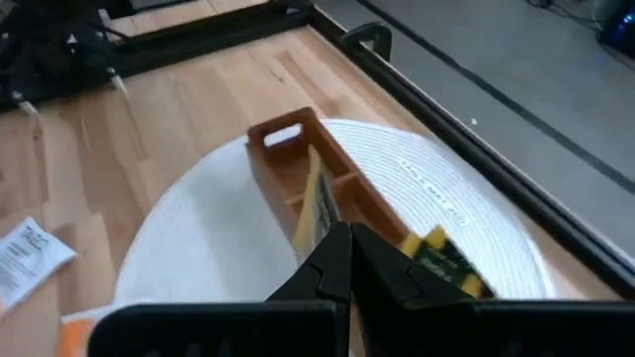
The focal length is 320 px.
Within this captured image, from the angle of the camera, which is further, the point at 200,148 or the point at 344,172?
the point at 200,148

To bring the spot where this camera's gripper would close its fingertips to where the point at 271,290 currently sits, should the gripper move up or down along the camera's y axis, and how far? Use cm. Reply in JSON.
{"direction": "down", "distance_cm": 7.3}

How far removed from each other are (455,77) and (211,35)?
165.0 centimetres

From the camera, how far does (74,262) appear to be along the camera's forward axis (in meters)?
0.28

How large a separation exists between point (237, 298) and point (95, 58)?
1.246 ft

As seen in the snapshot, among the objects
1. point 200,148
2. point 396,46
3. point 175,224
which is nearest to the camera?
point 175,224

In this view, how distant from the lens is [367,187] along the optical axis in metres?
0.28

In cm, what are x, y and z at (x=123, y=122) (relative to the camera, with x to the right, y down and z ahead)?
(-24.6, -7.1, 39.4)

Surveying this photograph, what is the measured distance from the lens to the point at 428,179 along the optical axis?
344mm

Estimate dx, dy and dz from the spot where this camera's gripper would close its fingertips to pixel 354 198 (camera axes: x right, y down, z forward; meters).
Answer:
(0.018, -0.001, 0.192)

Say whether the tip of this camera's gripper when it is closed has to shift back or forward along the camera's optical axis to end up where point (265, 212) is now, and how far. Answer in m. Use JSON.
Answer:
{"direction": "forward", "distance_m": 0.206}

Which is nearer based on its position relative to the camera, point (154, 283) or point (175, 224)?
point (154, 283)

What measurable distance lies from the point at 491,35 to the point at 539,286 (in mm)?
2274

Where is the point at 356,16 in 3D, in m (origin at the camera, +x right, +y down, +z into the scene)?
(0.230, -1.167, 2.298)

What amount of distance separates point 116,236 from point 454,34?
2.32 m

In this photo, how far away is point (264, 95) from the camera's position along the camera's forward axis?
0.43m

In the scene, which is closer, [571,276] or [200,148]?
[571,276]

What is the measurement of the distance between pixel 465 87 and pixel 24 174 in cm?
185.8

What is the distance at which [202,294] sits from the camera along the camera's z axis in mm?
267

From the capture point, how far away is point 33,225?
0.989 ft

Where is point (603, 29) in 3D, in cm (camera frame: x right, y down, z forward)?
(172.7, -93.5, 198.8)

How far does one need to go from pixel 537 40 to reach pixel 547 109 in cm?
71.3

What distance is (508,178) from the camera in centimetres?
33.4

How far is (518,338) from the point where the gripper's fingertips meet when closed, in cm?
7.3

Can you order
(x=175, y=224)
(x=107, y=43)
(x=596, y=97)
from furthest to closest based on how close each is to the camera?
(x=596, y=97)
(x=107, y=43)
(x=175, y=224)

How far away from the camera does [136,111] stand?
16.03 inches

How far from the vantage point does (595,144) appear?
1.48 metres
